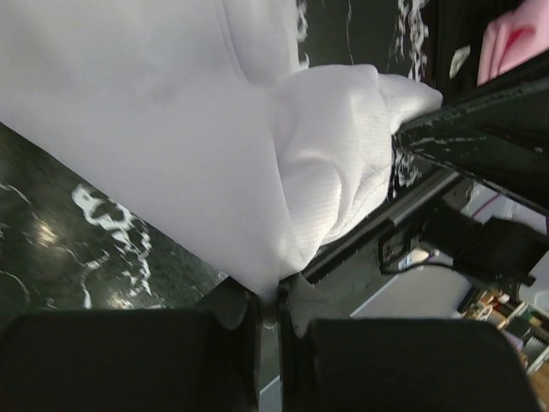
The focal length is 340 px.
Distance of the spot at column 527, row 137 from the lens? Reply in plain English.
The distance between the lens and the spot at column 527, row 137 is 13.3cm.
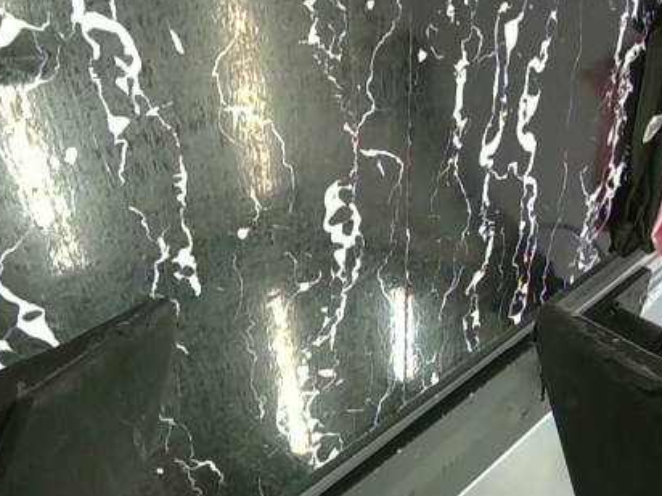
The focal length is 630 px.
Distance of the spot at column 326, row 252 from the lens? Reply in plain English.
The distance between the lens and the spot at column 326, row 252 is 34.7cm.
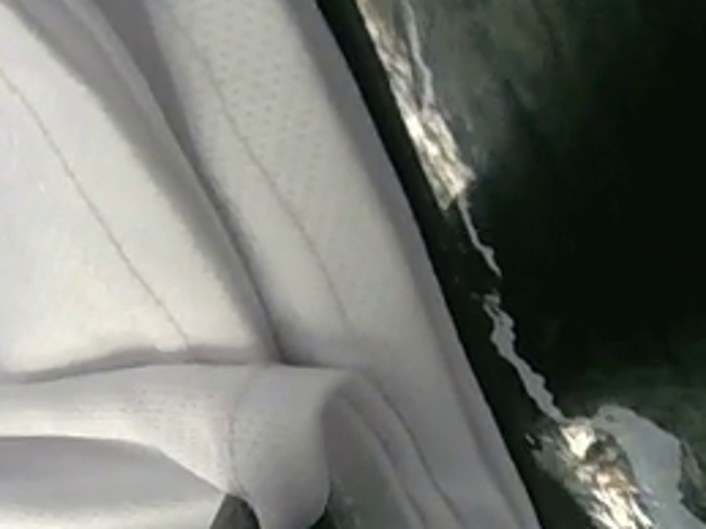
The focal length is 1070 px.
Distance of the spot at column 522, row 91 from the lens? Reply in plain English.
The distance between the lens and the spot at column 522, row 91 is 8.7cm.
